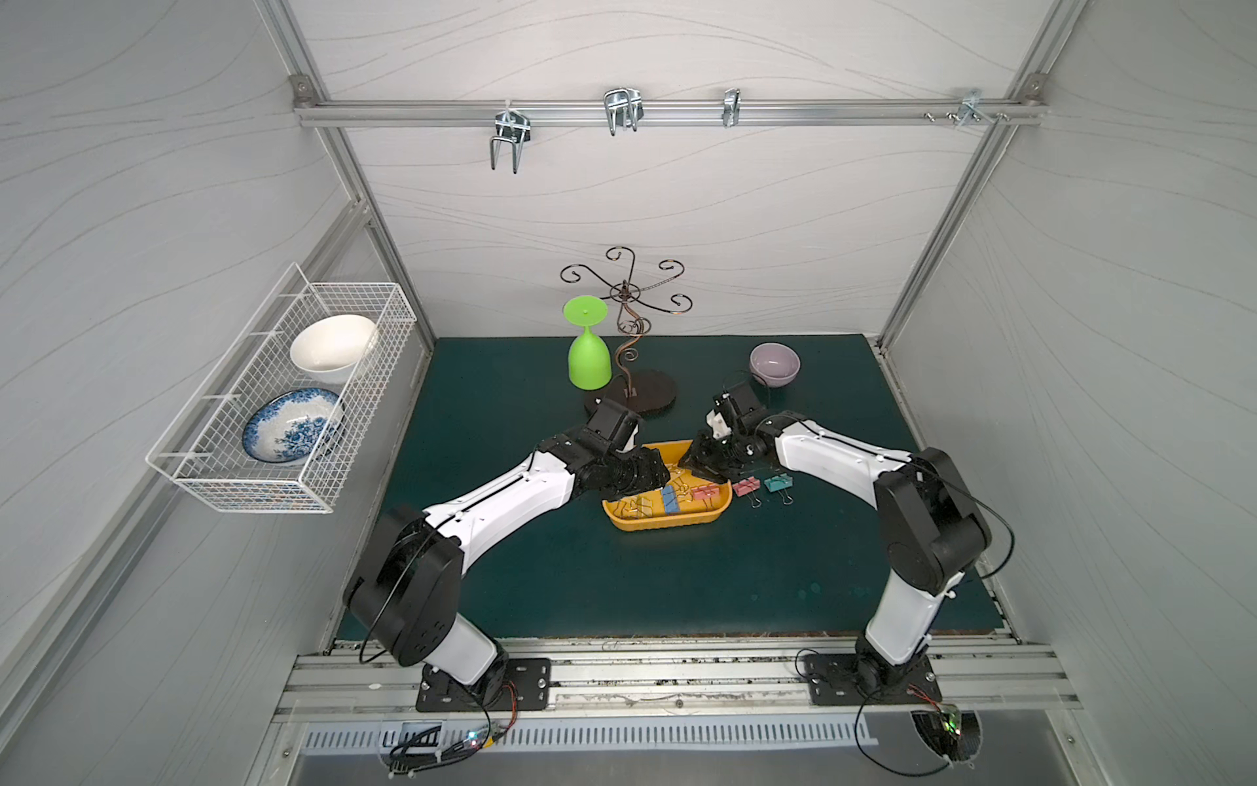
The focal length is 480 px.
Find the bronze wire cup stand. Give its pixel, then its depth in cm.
(632, 322), 94.8 cm
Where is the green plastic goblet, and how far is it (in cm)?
(590, 365), 88.5 cm
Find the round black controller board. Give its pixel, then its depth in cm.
(956, 733), 72.3 cm
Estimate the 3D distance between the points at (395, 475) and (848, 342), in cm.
110.4
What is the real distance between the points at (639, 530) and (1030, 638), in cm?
71.1
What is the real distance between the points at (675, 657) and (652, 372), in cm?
60.8
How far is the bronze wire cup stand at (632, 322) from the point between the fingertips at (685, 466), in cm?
30.1
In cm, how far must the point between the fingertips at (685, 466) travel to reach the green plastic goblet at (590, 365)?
27.0
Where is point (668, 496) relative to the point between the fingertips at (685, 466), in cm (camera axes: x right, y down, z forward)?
-3.4, 6.2, 1.3
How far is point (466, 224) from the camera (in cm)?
100.6
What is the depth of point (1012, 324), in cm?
86.9
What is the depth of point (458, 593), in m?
0.452
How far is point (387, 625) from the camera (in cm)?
43.5
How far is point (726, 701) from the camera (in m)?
0.739
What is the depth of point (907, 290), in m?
1.145
